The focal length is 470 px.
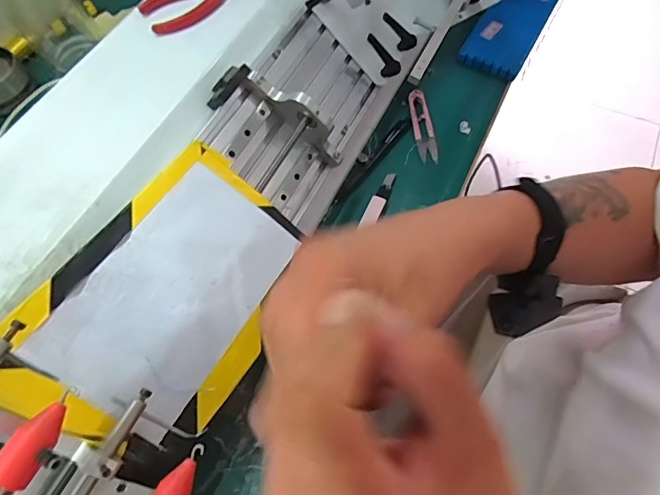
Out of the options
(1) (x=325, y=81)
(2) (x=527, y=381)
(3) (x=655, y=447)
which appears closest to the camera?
(3) (x=655, y=447)

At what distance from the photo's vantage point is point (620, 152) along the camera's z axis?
5.422ft

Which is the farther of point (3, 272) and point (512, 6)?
point (512, 6)

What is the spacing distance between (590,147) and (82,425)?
1.85 metres

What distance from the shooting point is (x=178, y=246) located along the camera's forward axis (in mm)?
361

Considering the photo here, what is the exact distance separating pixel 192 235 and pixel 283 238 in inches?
2.77

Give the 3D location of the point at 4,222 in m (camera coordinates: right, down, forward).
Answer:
(-0.239, -0.020, 0.375)

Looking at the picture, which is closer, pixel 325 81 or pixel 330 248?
pixel 330 248

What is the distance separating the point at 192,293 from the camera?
14.16 inches

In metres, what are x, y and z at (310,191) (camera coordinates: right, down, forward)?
(-0.017, -0.056, 0.461)

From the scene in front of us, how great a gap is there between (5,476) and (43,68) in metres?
0.54

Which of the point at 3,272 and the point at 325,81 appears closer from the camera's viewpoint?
the point at 3,272

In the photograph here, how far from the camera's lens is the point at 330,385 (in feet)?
0.47

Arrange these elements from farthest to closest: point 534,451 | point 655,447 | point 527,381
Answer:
point 527,381, point 534,451, point 655,447

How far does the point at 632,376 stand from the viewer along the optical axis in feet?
0.94

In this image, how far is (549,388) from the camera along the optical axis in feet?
1.26

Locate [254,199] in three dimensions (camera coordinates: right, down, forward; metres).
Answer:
(-0.060, -0.039, 0.387)

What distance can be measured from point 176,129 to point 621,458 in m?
0.41

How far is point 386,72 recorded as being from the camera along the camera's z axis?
1.628ft

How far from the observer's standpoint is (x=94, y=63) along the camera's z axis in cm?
43.2

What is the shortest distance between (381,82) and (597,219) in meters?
0.27

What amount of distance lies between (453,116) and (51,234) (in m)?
0.42

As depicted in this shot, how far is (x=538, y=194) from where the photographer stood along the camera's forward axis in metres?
0.32
